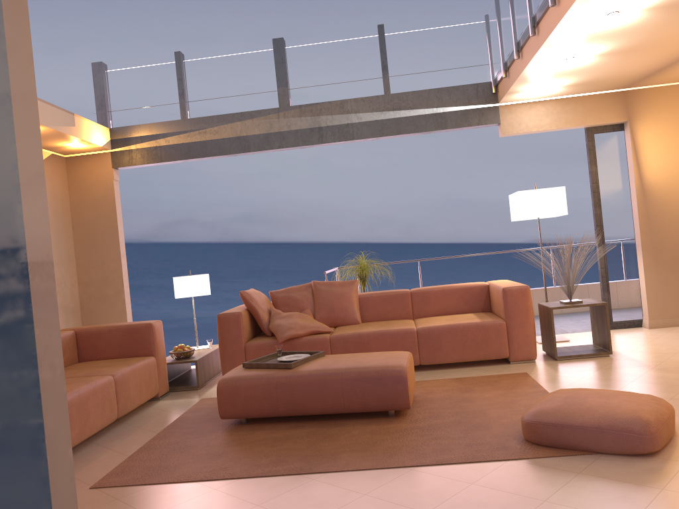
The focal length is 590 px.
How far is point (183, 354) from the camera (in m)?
5.394
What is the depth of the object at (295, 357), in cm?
422.6
